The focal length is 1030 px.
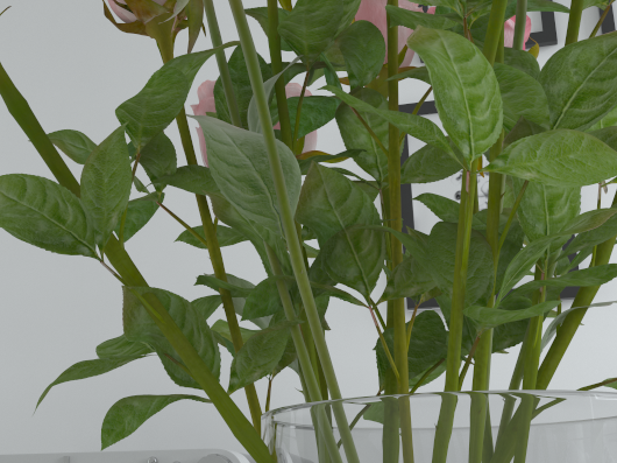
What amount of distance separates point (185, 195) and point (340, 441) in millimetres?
1264

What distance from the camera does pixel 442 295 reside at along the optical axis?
0.51m

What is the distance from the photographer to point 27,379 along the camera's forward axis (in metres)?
1.59

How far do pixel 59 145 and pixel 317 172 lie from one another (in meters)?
0.15

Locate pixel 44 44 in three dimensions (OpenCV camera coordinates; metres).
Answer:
(-0.45, -0.32, 1.74)

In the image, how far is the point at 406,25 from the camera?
0.46 meters

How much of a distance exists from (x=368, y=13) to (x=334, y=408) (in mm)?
277

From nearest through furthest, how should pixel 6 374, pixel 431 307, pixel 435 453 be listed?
pixel 435 453 < pixel 431 307 < pixel 6 374

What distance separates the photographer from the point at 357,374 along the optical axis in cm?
149

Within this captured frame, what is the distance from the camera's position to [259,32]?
1.66 m

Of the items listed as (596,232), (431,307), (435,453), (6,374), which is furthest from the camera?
(6,374)

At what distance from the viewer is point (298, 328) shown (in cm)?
43

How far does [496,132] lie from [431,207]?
0.11 meters

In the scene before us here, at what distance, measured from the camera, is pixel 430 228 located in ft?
4.95

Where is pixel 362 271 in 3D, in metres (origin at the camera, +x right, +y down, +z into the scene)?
(0.02, 0.02, 0.44)

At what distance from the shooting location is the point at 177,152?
163cm

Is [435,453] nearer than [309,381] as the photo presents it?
Yes

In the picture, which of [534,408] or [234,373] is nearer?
[534,408]

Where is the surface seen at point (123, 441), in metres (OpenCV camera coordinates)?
(-0.28, 0.31, 1.54)

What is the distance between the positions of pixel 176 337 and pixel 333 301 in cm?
111

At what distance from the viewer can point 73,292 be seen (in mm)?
1613

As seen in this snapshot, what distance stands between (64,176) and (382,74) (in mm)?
223
